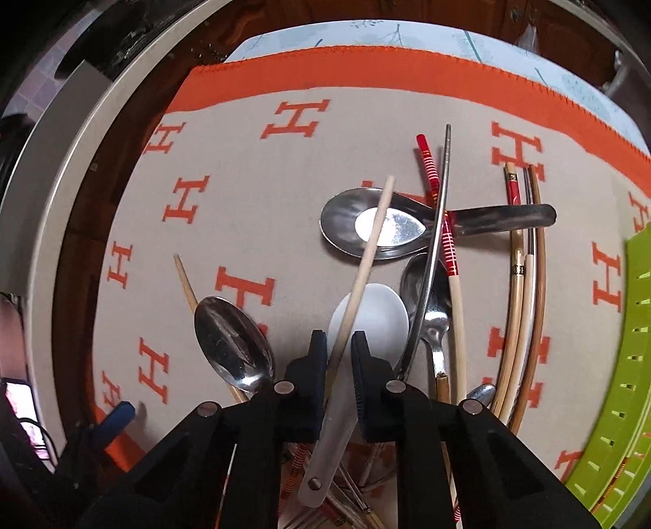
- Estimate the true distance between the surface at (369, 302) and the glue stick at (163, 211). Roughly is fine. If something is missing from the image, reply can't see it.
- can't see it
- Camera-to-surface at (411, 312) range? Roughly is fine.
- 120 mm
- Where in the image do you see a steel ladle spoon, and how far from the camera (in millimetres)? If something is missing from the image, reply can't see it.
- (341, 220), 125 mm
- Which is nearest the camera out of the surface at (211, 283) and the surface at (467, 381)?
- The surface at (467, 381)
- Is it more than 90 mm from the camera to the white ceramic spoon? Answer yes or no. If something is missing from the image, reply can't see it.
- Yes
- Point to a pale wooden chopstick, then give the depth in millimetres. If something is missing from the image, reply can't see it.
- (367, 260), 122 mm
